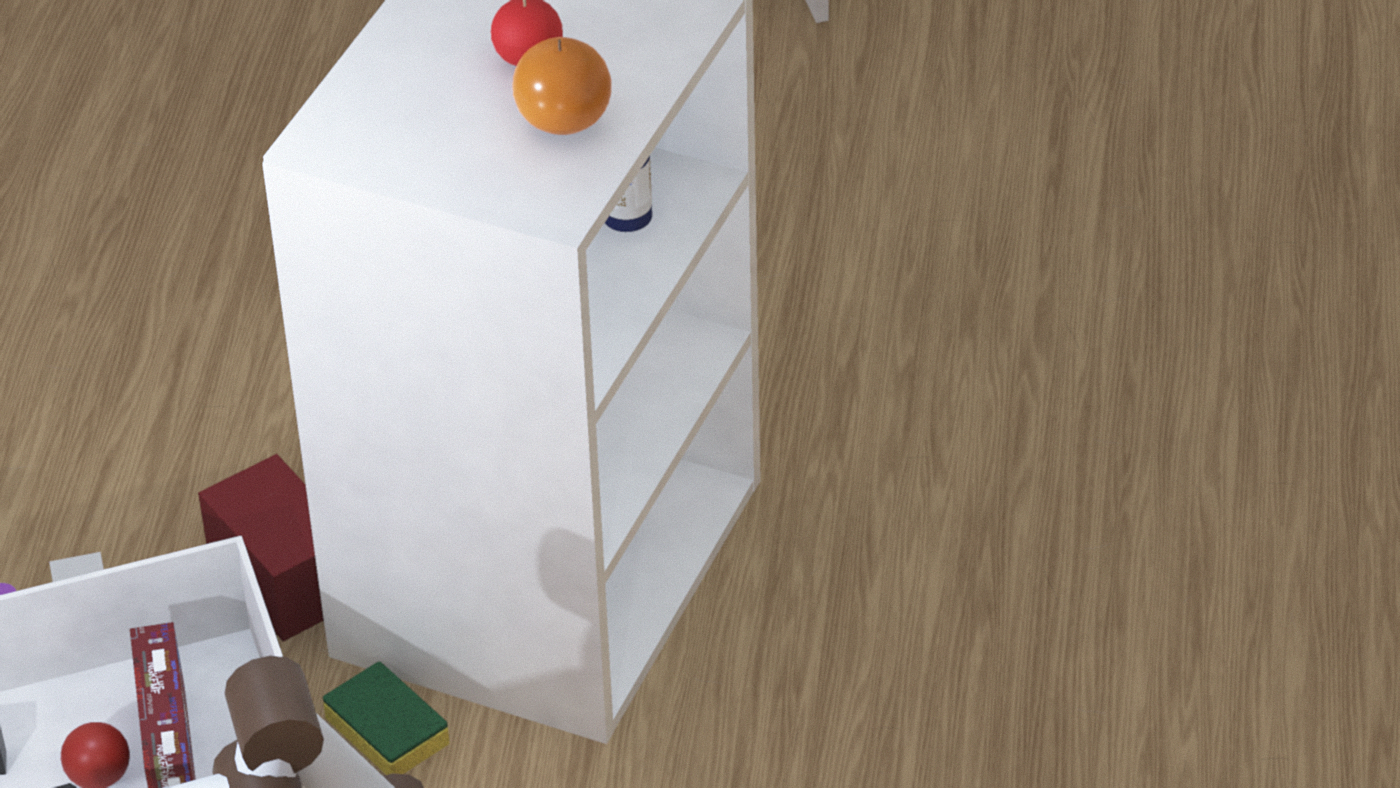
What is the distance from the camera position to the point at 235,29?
420.0 centimetres

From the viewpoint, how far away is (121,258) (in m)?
3.930

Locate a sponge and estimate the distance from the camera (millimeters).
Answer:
[386,720], 3425 millimeters

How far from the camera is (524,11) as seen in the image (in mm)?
3155

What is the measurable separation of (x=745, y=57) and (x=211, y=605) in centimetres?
72.3

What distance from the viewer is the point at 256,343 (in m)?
3.832

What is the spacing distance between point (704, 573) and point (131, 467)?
1.904ft

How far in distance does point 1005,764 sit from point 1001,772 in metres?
0.010

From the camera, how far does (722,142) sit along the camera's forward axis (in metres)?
3.374

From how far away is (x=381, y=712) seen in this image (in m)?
3.432

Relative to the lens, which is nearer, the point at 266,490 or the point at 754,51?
the point at 266,490

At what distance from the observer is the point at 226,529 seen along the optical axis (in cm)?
353.2

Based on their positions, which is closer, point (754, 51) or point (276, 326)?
point (276, 326)

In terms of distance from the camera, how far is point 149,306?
3.876 m

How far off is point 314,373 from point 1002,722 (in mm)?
707

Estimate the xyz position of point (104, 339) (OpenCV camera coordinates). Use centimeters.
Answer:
(-60.1, -5.5, 384.2)

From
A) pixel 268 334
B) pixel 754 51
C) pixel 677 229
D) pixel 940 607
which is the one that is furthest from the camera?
pixel 754 51

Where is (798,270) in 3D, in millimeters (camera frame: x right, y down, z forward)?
(101, -126, 3893)
